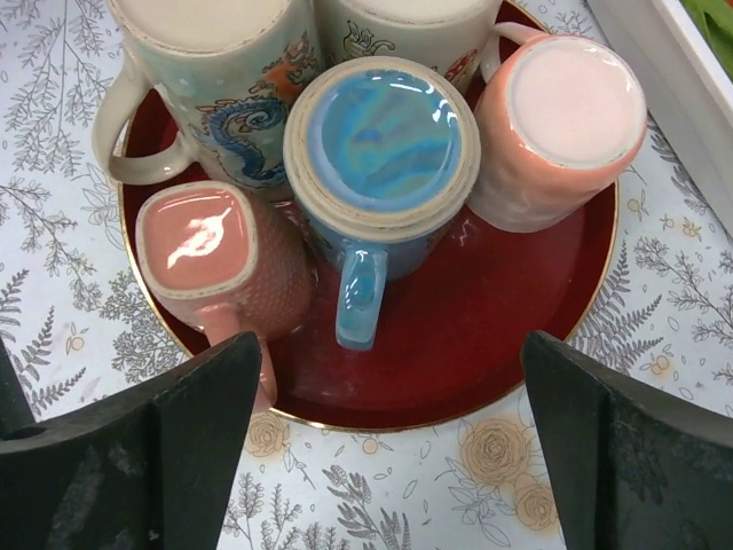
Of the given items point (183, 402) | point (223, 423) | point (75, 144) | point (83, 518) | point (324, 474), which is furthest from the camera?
point (75, 144)

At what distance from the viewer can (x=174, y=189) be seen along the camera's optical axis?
0.213 meters

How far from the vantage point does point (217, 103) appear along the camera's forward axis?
0.697 feet

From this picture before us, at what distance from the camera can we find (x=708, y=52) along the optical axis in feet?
0.845

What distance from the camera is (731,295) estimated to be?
31.7cm

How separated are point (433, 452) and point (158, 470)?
0.236 meters

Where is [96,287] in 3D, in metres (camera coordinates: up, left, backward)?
(-0.008, 0.166, -0.313)

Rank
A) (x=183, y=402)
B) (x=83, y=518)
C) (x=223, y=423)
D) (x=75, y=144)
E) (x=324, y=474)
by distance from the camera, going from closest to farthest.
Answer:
1. (x=83, y=518)
2. (x=183, y=402)
3. (x=223, y=423)
4. (x=324, y=474)
5. (x=75, y=144)

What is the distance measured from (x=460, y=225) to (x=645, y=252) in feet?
0.417

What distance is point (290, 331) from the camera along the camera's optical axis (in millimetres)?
299

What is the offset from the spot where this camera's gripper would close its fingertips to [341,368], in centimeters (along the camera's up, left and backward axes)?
(-3.7, 2.2, -15.4)

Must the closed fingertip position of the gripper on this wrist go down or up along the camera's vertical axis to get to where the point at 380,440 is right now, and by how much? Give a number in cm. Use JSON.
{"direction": "down", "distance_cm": 8.0}

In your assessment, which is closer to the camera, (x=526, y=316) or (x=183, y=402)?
(x=183, y=402)

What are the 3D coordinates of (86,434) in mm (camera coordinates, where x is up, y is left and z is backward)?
(-23, 41, -73)

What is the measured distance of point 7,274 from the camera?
31.3 cm

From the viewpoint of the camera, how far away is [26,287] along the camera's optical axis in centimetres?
31.2

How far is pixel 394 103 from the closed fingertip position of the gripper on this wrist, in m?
0.112

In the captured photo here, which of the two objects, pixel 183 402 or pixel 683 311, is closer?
pixel 183 402

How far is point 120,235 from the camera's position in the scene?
1.044 feet

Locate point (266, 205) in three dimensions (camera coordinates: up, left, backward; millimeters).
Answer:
(32, 46, -234)

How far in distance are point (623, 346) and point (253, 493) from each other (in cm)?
24.8

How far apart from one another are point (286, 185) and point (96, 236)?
127 millimetres

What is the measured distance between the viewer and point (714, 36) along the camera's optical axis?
0.926 ft

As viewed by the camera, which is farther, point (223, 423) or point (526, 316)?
point (526, 316)

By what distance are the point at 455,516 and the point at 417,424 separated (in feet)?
0.224

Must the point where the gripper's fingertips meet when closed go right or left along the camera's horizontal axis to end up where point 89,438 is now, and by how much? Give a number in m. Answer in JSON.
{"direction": "left", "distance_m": 0.047}

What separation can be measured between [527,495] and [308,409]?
0.470 feet
